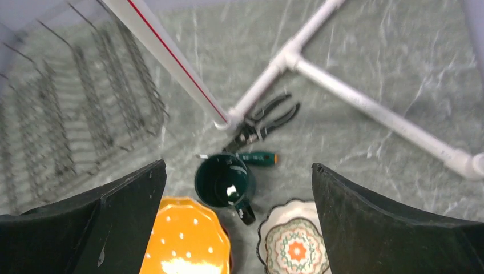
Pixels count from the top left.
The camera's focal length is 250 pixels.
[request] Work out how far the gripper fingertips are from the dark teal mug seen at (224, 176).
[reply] approx. 31.9 cm
